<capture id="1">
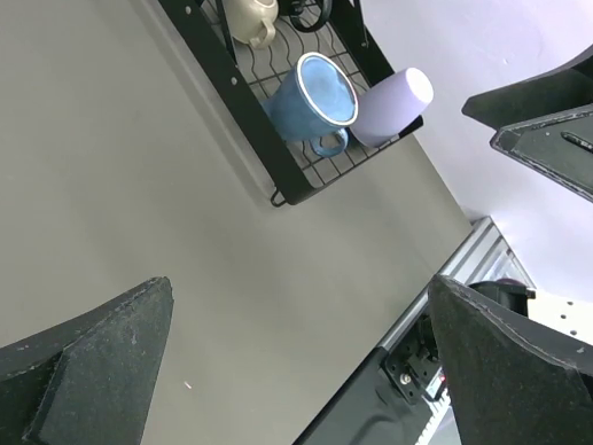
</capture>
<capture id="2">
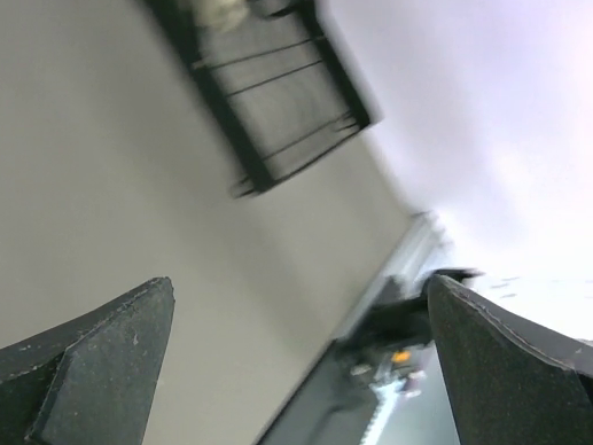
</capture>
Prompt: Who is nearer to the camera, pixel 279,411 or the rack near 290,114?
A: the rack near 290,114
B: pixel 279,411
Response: B

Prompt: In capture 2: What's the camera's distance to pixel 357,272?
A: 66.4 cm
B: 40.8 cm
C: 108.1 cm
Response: A

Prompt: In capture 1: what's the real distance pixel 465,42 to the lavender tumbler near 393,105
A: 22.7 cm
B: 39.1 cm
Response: A

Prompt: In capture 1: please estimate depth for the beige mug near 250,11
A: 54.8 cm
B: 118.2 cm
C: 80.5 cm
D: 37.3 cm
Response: A

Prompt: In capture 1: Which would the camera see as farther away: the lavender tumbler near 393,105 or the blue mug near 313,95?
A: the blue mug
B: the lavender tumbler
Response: B

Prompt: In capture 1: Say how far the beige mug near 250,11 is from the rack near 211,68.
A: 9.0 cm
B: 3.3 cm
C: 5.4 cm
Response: A

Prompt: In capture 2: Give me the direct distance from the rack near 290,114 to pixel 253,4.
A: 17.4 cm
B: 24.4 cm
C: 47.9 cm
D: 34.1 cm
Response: A

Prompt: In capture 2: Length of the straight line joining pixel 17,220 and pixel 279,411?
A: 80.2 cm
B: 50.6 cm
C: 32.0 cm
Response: C

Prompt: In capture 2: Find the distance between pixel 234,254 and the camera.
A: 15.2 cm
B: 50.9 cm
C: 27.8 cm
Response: B

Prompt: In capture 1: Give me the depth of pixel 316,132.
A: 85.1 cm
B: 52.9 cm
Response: B

